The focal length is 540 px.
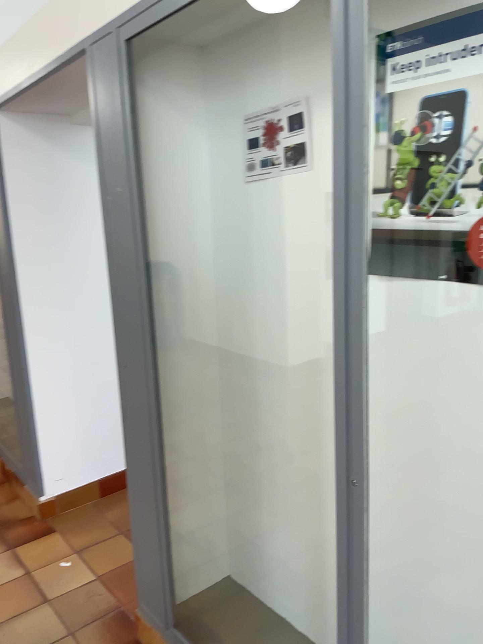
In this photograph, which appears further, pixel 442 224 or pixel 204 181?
pixel 204 181

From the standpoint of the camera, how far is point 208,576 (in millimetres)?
2215

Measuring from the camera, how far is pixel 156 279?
1896 mm

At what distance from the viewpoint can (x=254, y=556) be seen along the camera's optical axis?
81.9 inches

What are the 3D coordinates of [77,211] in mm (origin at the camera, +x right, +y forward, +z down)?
(-898, 2957, -573)

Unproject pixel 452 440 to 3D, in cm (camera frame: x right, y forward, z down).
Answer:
(52, 131, 31)

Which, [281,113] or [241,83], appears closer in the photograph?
[281,113]

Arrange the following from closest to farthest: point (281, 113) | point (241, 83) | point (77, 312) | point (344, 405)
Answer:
point (344, 405), point (281, 113), point (241, 83), point (77, 312)

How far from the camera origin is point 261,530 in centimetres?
201

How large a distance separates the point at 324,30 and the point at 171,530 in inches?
70.9

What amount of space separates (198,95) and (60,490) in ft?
7.55

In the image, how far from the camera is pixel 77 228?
9.73 feet

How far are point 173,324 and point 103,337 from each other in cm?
130

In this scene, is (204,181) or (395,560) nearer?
(395,560)

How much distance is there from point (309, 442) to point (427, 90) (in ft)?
3.50

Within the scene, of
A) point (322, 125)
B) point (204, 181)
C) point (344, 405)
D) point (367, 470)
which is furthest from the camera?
point (204, 181)

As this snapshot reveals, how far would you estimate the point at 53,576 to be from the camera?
2482 mm

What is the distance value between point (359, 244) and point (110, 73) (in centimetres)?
100

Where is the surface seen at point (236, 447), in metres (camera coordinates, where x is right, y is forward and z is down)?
(-0.02, 2.05, 0.51)

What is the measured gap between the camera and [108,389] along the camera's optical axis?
126 inches

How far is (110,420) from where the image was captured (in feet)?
10.5

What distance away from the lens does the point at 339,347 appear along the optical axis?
3.47 feet

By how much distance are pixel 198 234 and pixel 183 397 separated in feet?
2.03
